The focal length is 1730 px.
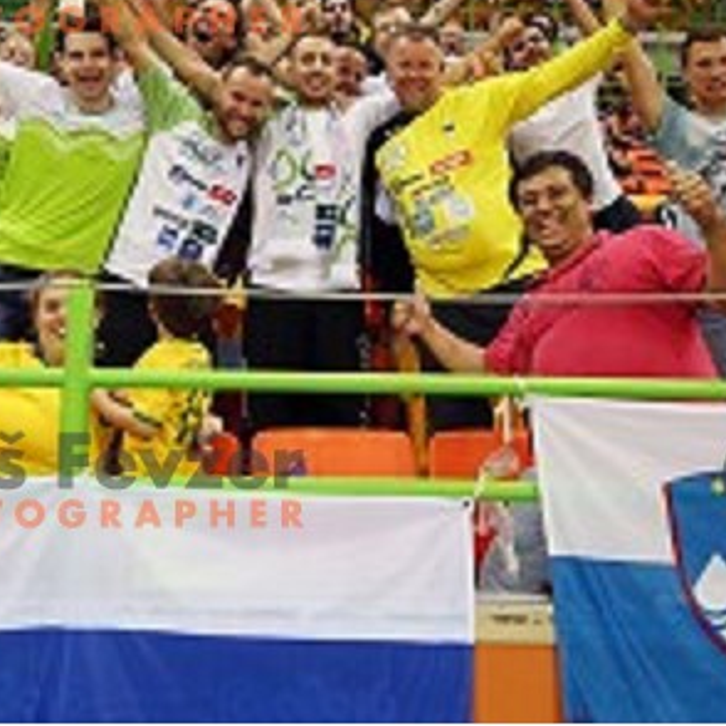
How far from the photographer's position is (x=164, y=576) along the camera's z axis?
4342mm

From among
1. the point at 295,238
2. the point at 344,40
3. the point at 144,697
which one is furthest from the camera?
the point at 344,40

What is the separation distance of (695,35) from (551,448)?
1.81 metres

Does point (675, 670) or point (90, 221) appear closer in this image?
point (675, 670)

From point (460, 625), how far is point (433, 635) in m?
0.07

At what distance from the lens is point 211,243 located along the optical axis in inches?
213

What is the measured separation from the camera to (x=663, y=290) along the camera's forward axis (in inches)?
185

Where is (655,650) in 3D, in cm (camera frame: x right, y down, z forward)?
(73, 71, 441)

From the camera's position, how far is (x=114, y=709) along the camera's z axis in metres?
4.31

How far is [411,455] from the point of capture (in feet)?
16.4

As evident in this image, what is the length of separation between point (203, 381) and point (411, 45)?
5.79 feet

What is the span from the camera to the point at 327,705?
4.35 m

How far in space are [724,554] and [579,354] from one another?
2.14 feet

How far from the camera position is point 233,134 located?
5500 mm

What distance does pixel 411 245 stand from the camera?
5462 mm

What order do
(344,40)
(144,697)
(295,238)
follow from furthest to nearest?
(344,40) → (295,238) → (144,697)

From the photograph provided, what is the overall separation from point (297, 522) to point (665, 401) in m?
1.04

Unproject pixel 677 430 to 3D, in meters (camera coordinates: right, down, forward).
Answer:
(0.80, 0.17, 4.46)

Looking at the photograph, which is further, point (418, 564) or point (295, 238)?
point (295, 238)

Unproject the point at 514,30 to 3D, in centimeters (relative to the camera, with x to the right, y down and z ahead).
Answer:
(59, -129, 670)

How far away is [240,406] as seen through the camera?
5.47 meters

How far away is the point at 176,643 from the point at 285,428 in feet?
3.55

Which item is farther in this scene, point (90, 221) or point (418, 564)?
point (90, 221)
